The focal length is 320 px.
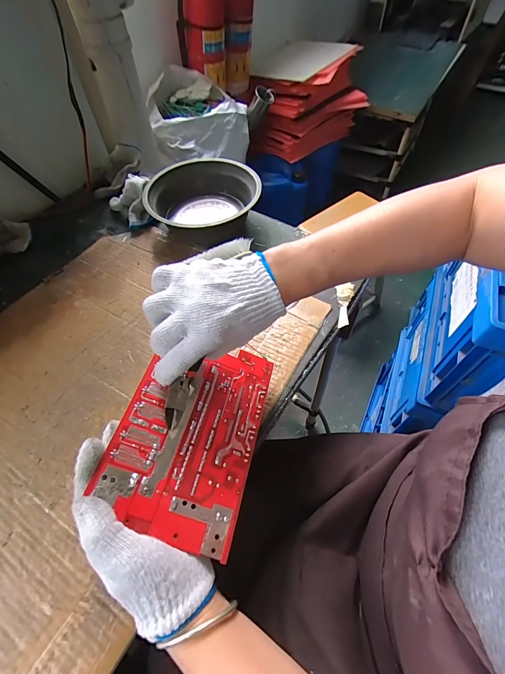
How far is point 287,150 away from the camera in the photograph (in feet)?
4.70

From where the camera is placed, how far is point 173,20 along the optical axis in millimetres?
894

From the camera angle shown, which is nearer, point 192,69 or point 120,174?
point 120,174

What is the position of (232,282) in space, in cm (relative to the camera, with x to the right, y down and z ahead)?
(-1.7, -4.8, 27.8)

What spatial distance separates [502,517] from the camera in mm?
186

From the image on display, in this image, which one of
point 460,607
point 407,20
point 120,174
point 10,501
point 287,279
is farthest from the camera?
point 407,20

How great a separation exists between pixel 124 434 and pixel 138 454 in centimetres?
2.2

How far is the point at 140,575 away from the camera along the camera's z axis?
22.6cm

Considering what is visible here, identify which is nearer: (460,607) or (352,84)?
(460,607)

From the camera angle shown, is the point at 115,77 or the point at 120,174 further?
the point at 115,77

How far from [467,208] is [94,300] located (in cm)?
46.9

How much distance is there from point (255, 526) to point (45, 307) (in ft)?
1.41

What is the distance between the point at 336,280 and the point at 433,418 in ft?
1.36

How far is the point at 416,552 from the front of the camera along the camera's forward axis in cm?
21.3

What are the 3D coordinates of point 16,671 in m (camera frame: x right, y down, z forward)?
(-0.187, 0.265, 0.252)

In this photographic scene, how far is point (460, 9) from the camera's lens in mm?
1575

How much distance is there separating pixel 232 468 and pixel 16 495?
227 mm

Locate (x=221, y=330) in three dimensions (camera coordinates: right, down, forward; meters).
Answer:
(-0.026, -0.005, 0.264)

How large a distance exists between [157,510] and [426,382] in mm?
504

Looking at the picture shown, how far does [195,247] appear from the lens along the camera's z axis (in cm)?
53.1

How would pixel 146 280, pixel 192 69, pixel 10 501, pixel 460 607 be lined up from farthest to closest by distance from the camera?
pixel 192 69
pixel 146 280
pixel 10 501
pixel 460 607

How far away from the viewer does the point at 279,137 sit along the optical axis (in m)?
1.40

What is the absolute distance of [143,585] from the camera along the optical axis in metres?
0.23
